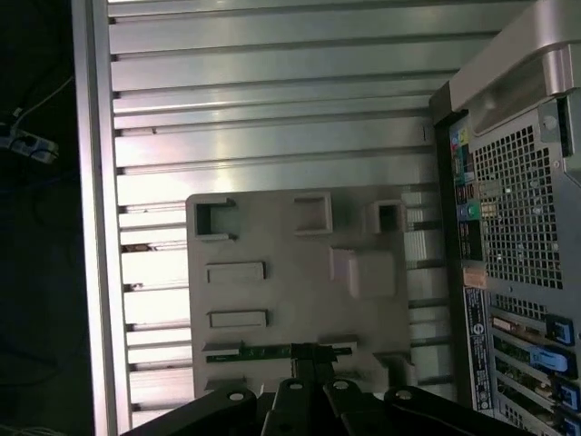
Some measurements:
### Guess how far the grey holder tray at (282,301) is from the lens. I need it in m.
0.354 m

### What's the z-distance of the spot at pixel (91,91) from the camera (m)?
0.366 m

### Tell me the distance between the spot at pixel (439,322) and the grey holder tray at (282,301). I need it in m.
0.162 m

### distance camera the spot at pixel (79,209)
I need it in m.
1.150 m

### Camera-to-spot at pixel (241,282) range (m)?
0.353 m

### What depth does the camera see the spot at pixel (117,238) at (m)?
0.362 m

